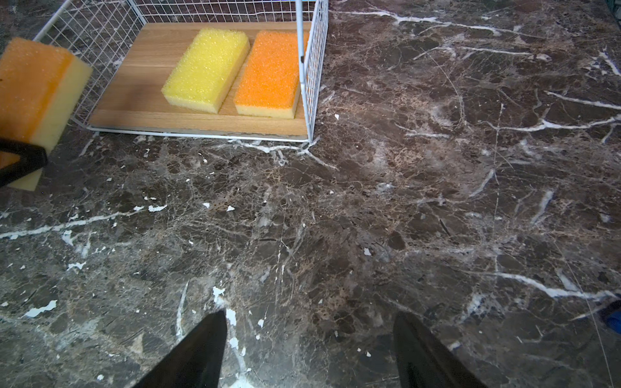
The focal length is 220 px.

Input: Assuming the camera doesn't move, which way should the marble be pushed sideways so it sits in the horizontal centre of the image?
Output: Left.
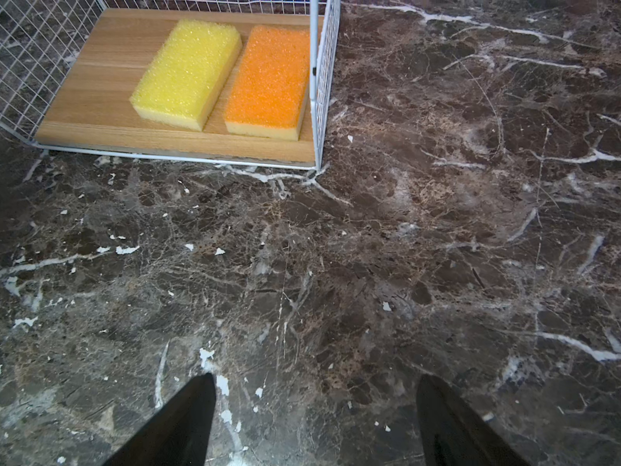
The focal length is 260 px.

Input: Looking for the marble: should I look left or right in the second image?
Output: Right.
